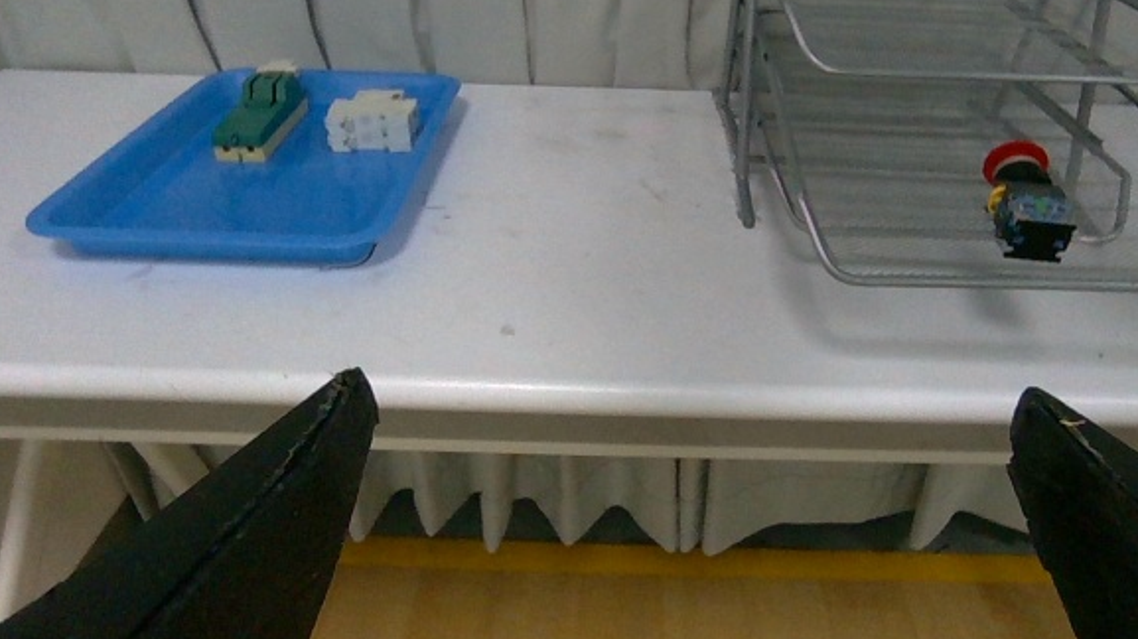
Q1. farther from camera: the green-topped block at (263, 111) or the button? Answer in a sentence.
A1. Between the button and the green-topped block at (263, 111), the one that lies farther from the camera is the green-topped block.

Q2. Estimate the white block at (367, 121)'s real width, not how big it looks in the image. Answer in a sentence.
A2. From the image, the width of the white block at (367, 121) is estimated at 79 mm.

Q3. distance from camera to the blue tray? Answer in a sentence.
A3. The distance between the lens and the blue tray is 626 mm.

